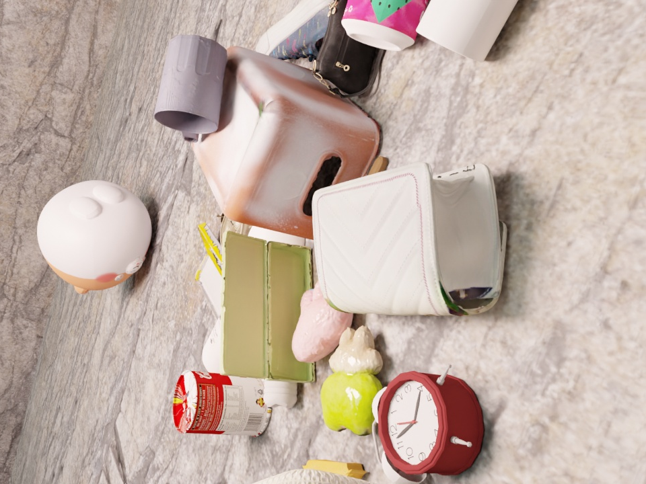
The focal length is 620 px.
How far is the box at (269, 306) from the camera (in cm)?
79.4
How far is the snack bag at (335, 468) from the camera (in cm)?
70.1
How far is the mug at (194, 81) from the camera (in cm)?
82.6
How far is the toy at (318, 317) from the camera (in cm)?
76.1
